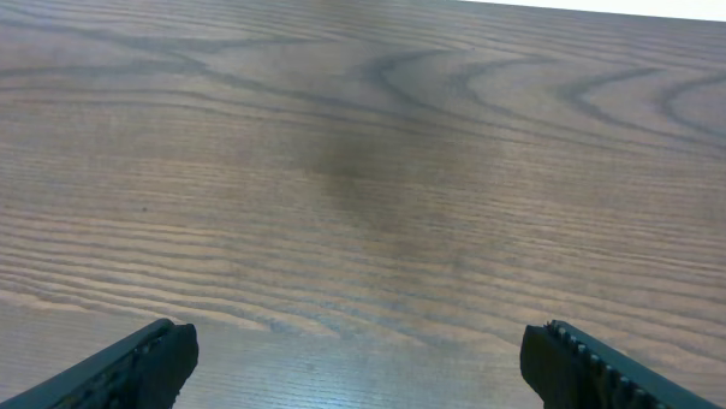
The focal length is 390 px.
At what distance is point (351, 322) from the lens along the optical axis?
0.330 meters

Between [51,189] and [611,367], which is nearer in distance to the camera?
[611,367]

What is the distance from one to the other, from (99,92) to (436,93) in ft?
1.111

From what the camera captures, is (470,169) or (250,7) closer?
(470,169)

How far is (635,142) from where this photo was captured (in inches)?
14.69

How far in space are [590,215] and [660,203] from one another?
0.068m

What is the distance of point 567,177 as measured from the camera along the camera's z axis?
1.195 feet

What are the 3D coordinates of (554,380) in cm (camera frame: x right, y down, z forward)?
(4.7, 4.3, 9.4)

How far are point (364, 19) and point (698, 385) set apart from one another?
448mm

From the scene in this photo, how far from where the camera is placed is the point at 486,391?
316 millimetres

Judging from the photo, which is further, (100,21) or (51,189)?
(100,21)

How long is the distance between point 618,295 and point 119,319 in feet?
1.411

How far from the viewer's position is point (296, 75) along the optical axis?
392mm

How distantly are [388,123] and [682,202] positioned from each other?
281mm

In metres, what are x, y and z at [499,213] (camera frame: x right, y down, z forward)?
(0.124, 0.008, 0.355)

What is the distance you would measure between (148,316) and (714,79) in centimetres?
58.5

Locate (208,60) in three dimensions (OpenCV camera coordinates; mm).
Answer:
(-158, -147, 397)

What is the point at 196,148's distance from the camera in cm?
37.2

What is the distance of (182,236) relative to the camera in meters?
0.350

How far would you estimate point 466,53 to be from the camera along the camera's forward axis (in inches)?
15.70

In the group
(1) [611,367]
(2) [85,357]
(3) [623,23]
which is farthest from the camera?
(3) [623,23]

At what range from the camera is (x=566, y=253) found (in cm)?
34.5

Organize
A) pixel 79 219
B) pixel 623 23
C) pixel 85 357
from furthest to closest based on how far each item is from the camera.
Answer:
pixel 623 23 > pixel 79 219 > pixel 85 357
